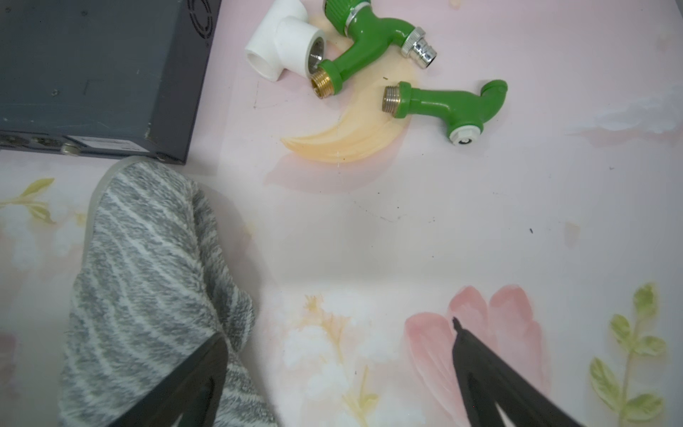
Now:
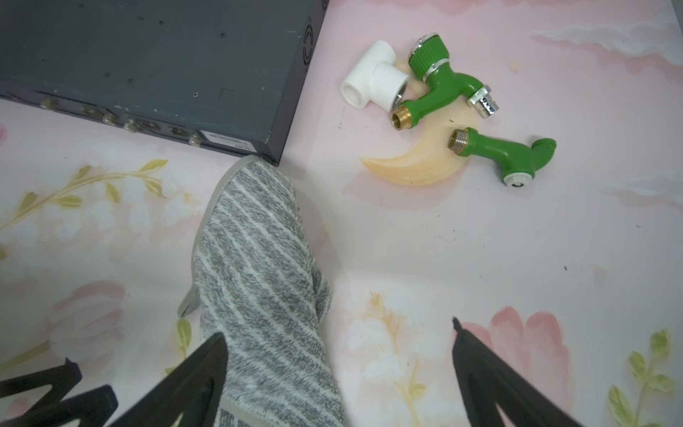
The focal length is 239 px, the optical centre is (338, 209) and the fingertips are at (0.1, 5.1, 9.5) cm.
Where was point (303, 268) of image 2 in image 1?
[189, 289]
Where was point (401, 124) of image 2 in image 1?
[322, 91]
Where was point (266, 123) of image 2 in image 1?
[145, 113]
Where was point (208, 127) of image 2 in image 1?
[74, 130]
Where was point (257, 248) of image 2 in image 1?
[133, 272]
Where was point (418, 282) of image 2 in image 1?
[360, 275]
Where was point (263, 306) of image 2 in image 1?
[136, 347]
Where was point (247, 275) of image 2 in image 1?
[121, 308]
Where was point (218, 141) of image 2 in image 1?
[100, 145]
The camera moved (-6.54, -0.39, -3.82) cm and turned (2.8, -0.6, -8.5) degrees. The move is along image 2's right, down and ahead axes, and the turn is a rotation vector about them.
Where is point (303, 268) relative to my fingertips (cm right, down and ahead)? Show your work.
Match in image 1: (189, 289)
Lens distortion: small
Without the rotation = (189, 289) rotated by (-2.8, 0.6, 8.5) degrees = (179, 278)
Disparity in x = 179 - 303 = -124 px
Pixels from centre = 179 - 338 = -159 px
Depth = (focal length * move right - pixels from centre * move ahead) / disparity = (239 * (-6.54) - (-159) * (-3.82)) / (-124) = (-1563.06 - 607.38) / (-124) = -2170.44 / (-124) = 17.5 cm
Right of the camera ≈ -2.6 cm
Down from the camera ≈ 4.0 cm
Offset = (right, down, depth) - fingertips = (-2.6, 4.0, 17.5) - (0.1, 5.1, 9.5) = (-2.7, -1.1, 8.0) cm
Would the fingertips close on that exact spot? no
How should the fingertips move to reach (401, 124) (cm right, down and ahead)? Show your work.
Match in image 1: (322, 91)
Lens distortion: small
Without the rotation = (322, 91) rotated by (-2.8, 0.6, 8.5) degrees = (341, 104)
Disparity in x = 341 - 401 = -60 px
Pixels from centre = 341 - 338 = 3 px
Depth = (focal length * move right - pixels from centre * move ahead) / disparity = (239 * (-6.54) - 3 * (-3.82)) / (-60) = (-1563.06 - (-11.46)) / (-60) = -1551.6 / (-60) = 25.9 cm
Right of the camera ≈ 6.8 cm
Down from the camera ≈ -8.5 cm
Offset = (right, down, depth) - fingertips = (6.8, -8.5, 25.9) - (0.1, 5.1, 9.5) = (6.7, -13.6, 16.4) cm
Would the fingertips close on that exact spot? no
